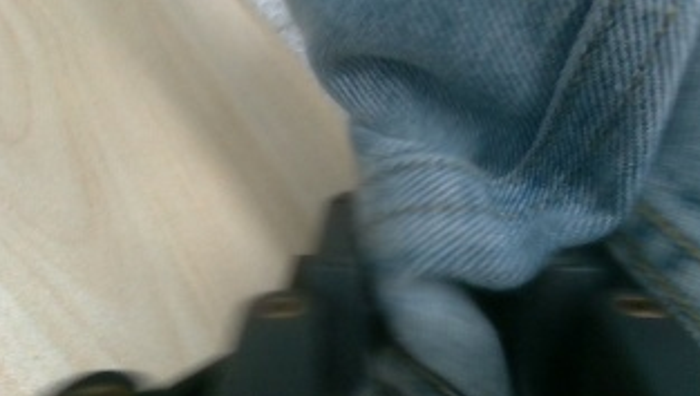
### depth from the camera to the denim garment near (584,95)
70 mm

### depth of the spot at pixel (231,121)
132 mm

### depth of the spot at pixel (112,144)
129 mm

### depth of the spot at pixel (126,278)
122 mm

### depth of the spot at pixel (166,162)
129 mm

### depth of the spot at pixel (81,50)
134 mm

